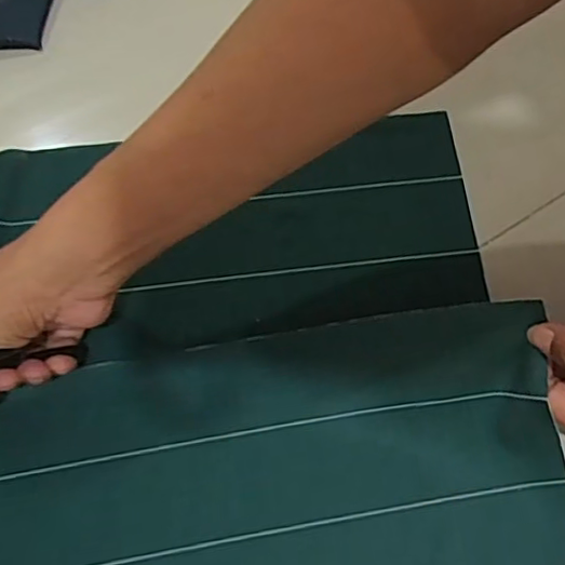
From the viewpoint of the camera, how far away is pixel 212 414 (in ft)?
1.430

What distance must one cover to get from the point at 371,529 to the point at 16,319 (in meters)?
0.244

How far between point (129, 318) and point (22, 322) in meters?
0.101

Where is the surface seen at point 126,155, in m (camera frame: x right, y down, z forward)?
(-0.079, -0.065, 0.329)

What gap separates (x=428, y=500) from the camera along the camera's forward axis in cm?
41.6

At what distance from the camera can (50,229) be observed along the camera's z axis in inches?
13.21

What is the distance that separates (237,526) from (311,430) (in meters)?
0.073

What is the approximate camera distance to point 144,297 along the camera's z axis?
45.6 centimetres

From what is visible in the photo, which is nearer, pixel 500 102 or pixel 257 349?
pixel 257 349

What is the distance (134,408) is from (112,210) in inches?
6.25

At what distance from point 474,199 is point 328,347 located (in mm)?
160

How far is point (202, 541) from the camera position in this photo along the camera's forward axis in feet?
1.359

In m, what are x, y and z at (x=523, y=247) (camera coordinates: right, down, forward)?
(0.177, -0.026, 0.465)

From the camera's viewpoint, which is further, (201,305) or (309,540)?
(201,305)

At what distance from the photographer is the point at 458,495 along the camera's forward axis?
41.6 centimetres

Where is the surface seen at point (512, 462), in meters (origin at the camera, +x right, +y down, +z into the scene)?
(0.145, 0.113, 0.412)

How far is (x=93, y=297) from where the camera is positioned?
369 mm

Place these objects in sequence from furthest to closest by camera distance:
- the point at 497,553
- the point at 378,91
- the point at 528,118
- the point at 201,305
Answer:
the point at 528,118 > the point at 201,305 > the point at 497,553 > the point at 378,91

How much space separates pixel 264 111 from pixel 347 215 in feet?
0.605

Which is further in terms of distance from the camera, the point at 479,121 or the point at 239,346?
the point at 479,121

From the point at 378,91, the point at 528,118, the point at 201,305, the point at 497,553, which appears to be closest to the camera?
the point at 378,91

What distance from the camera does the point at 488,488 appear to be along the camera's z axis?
41.6 centimetres

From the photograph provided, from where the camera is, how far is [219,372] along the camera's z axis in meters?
0.440
